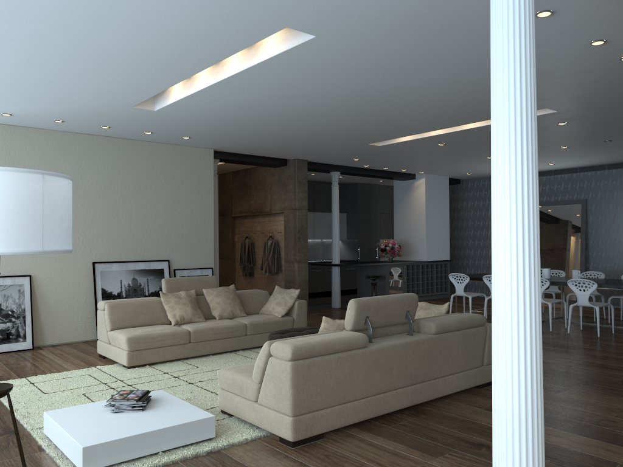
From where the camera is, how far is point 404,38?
424cm

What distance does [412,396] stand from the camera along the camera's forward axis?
443cm

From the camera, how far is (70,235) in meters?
2.59

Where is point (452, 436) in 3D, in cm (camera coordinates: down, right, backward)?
(146, 101, -386)

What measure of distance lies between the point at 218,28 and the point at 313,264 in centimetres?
804

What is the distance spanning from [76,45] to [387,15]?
2.48 metres

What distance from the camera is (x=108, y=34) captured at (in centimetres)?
411

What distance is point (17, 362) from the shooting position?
642 centimetres

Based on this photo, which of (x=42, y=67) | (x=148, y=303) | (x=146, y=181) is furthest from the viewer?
(x=146, y=181)

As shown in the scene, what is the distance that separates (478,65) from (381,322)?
2.49 m

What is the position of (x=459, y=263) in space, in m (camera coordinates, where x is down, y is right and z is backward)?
(0.79, 3.87, -14.16)

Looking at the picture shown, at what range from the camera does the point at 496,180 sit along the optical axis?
2.00 m

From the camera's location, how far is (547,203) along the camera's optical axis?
40.4 feet

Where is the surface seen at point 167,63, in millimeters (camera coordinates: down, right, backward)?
(-1508, -1276, -4784)

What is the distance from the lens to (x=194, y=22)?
391 centimetres

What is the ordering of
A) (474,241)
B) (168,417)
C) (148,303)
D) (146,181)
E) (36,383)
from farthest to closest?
1. (474,241)
2. (146,181)
3. (148,303)
4. (36,383)
5. (168,417)

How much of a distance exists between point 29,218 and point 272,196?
28.2 ft

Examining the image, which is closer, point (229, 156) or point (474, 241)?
point (229, 156)

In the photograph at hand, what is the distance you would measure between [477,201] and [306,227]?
5499 millimetres

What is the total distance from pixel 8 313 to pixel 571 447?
666 centimetres

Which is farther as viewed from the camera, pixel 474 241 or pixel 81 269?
pixel 474 241

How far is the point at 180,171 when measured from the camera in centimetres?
875
